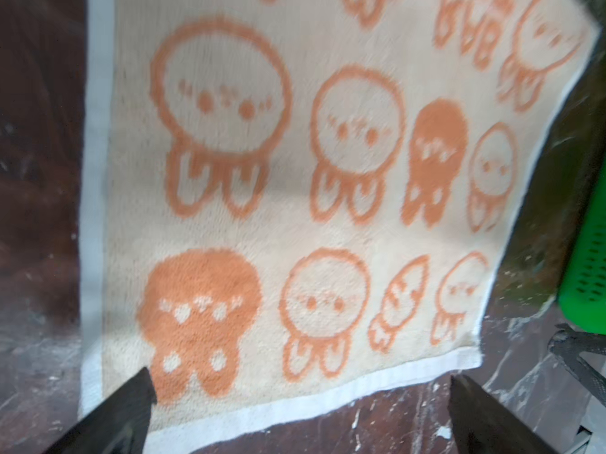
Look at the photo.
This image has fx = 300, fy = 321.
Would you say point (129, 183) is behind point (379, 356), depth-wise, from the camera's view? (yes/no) no
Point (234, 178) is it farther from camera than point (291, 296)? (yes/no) no
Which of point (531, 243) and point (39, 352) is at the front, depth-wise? point (39, 352)
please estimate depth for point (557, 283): 312 mm
